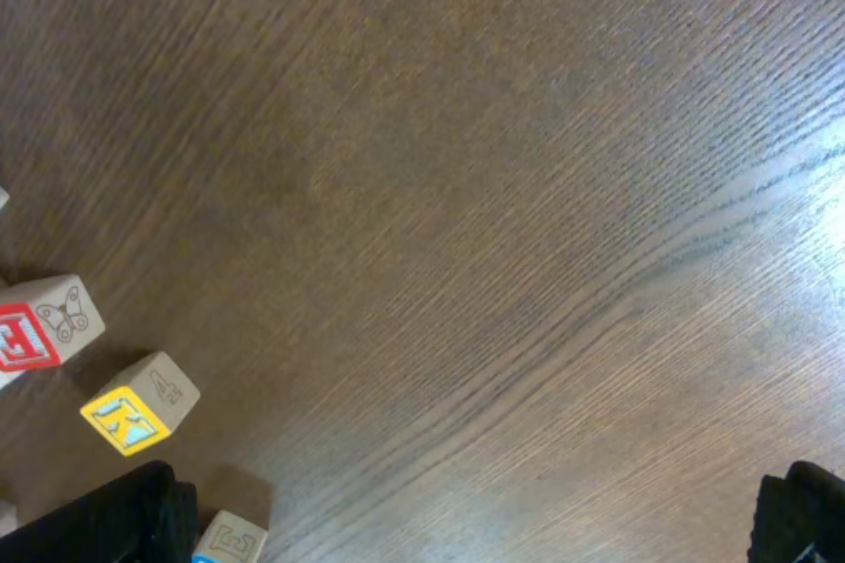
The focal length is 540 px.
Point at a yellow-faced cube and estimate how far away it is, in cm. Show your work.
Pixel: (145, 400)
Edge pixels: (116, 376), (170, 433)
Size in the image = sqrt((170 - 116)^2 + (433 - 376)^2) = 79 px
Real size ≈ 3.4 cm
Distance from the camera = focal length * real size / size in the image = 540 * 3.4 / 79 = 23.2 cm
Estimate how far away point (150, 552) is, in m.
0.082
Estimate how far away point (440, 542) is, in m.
0.304
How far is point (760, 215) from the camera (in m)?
0.216
